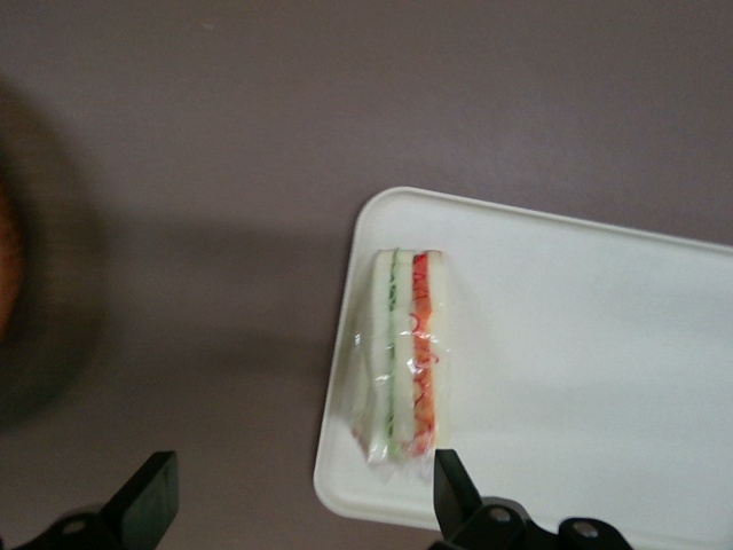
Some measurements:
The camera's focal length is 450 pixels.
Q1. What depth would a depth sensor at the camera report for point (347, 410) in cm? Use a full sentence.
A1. The z-distance from the camera to point (347, 410) is 34.9 cm.

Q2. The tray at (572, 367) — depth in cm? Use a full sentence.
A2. The distance between the camera and the tray at (572, 367) comes out to 35.0 cm.

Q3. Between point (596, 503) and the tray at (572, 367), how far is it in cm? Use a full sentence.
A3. A string stretched from the tray at (572, 367) to point (596, 503) would measure 12.5 cm.

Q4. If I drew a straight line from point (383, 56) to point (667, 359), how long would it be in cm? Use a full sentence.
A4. A straight line from point (383, 56) to point (667, 359) would be 31.8 cm long.

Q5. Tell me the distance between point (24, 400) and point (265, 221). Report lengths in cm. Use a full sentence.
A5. Measured point to point, point (24, 400) and point (265, 221) are 24.1 cm apart.

